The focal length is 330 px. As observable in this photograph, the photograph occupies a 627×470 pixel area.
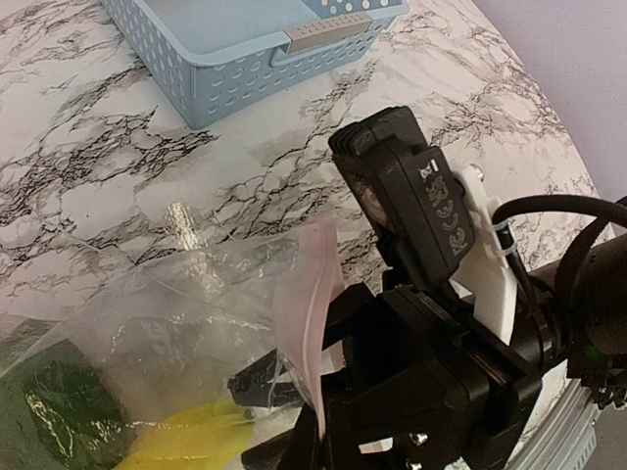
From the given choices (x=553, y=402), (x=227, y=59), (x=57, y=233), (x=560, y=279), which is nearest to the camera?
(x=560, y=279)

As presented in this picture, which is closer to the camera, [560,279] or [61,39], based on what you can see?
[560,279]

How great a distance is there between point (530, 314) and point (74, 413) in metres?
0.233

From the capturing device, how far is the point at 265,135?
0.805 ft

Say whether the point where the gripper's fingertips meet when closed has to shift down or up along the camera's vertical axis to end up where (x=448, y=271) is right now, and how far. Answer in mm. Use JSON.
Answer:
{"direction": "up", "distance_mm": 44}

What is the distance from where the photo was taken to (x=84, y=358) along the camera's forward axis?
5.82 inches

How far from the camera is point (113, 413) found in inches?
5.61

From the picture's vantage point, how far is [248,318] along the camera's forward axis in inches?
7.75

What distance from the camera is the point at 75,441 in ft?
0.389

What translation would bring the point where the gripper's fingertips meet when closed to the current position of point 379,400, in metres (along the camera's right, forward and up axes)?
(0.019, 0.006, 0.001)

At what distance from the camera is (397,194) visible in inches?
3.35

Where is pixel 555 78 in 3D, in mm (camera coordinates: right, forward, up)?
(424, 439, 292)

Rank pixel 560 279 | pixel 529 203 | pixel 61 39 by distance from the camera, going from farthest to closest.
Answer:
pixel 61 39, pixel 560 279, pixel 529 203

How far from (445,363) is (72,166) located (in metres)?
0.257

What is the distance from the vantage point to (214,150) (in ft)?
0.750

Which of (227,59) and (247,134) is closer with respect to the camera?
(227,59)

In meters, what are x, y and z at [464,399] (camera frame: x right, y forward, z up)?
(0.045, 0.089, -0.050)

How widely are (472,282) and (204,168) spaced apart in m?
0.188

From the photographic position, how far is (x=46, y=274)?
0.167 meters

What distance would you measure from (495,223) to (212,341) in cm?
16.2

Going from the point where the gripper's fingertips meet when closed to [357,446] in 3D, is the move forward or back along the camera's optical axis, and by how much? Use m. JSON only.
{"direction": "back", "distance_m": 0.027}

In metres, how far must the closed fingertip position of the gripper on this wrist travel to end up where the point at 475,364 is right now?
0.054

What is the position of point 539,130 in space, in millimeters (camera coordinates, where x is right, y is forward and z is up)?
(328, 400, 165)

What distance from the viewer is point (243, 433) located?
0.518 feet

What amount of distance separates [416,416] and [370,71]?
0.314 meters

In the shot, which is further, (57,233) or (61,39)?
(61,39)

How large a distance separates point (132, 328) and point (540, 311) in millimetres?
220
